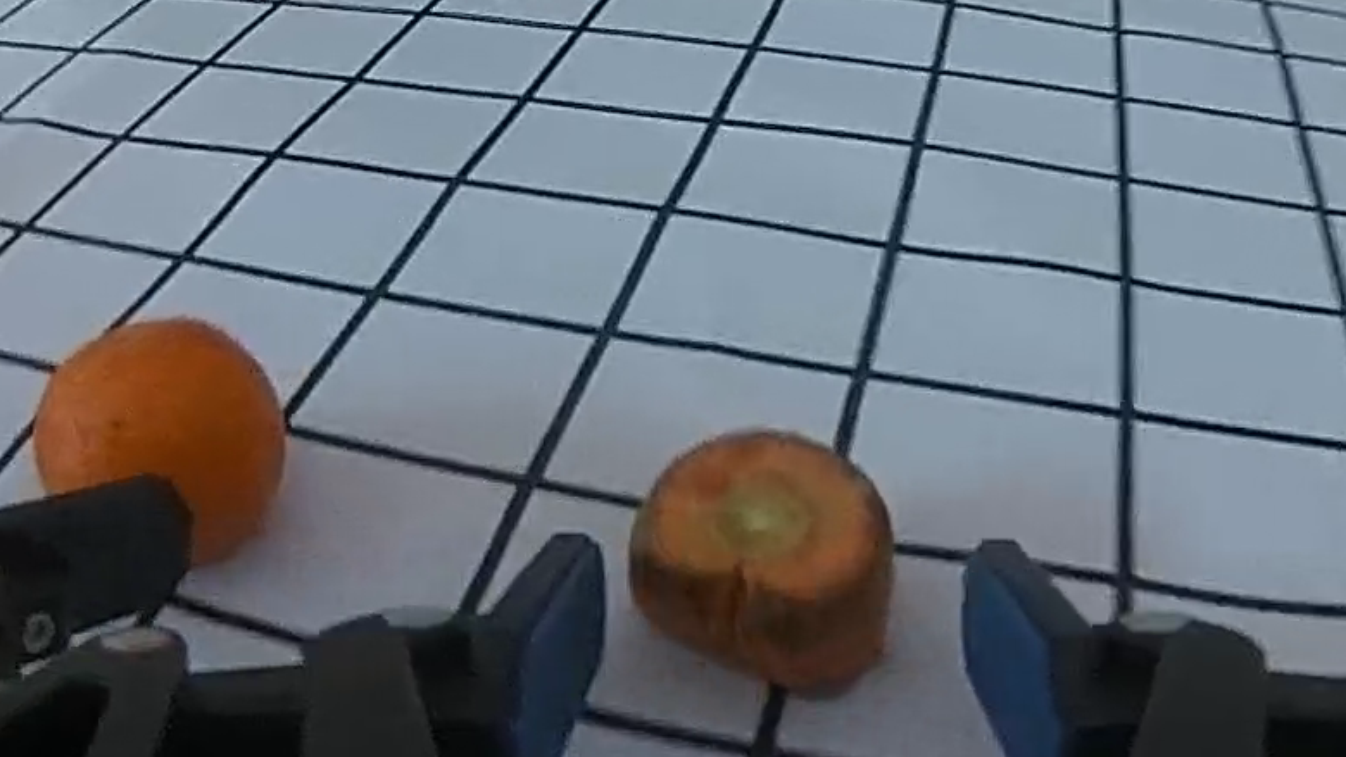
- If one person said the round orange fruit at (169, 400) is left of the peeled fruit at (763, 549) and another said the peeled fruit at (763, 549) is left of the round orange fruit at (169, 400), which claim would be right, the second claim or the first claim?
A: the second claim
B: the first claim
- B: the first claim
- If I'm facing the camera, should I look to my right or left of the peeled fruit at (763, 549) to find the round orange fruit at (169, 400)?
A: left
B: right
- B: right
